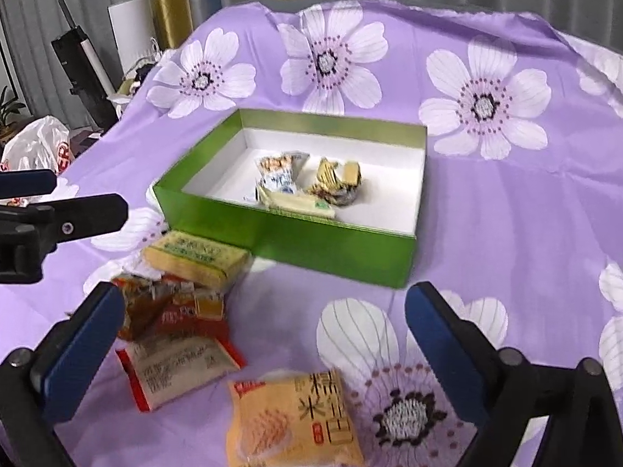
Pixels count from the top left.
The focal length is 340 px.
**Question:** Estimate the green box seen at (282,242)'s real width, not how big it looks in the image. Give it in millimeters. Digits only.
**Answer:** 303

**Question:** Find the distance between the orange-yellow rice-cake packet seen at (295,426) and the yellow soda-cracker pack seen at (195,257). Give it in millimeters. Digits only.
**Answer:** 190

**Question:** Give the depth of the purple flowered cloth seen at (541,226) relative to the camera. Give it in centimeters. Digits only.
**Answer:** 30.2

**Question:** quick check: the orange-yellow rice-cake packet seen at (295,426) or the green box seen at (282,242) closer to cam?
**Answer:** orange-yellow rice-cake packet

